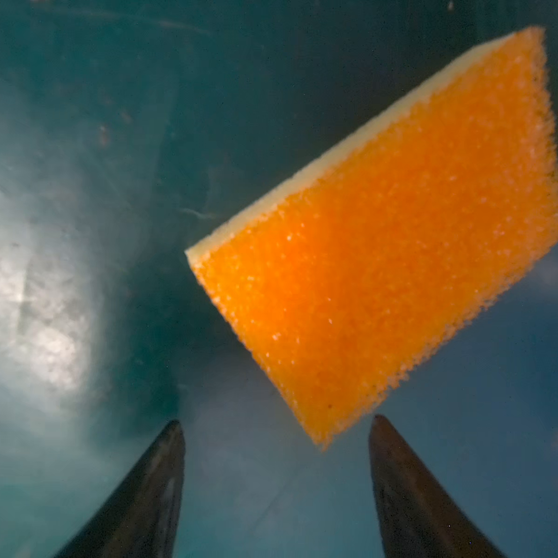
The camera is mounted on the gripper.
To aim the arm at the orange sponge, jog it 2 centimetres to the right and 4 centimetres up.
